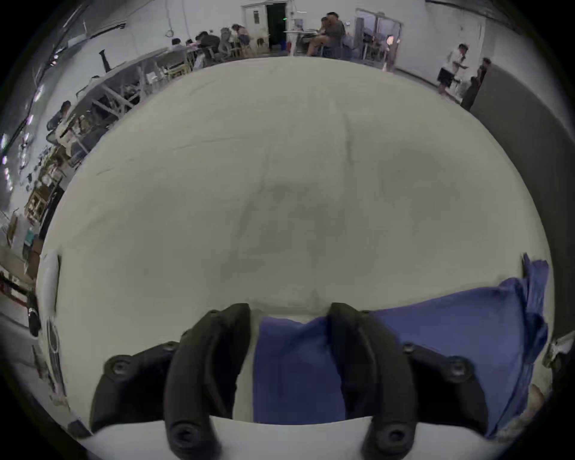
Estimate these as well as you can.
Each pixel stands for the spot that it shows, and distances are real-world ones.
| point column 242, row 111–point column 224, row 91 distance | 0.10 metres |
| point column 300, row 107–point column 298, row 83 distance | 0.09 metres |
| point column 236, row 108–point column 171, row 101 distance | 0.26 metres |
| shallower of point column 236, row 108 and point column 171, row 101 | point column 236, row 108 |
| range to point column 300, row 107 | 0.25 metres |
